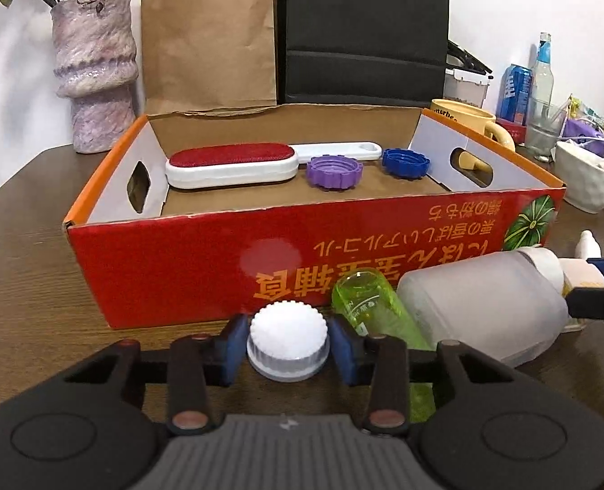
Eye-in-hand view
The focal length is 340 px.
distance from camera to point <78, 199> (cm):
14.4
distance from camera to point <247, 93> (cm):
44.0
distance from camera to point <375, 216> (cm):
15.9
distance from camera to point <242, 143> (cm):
34.3
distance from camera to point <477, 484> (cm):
3.9
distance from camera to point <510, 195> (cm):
17.8
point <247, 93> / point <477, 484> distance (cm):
48.7
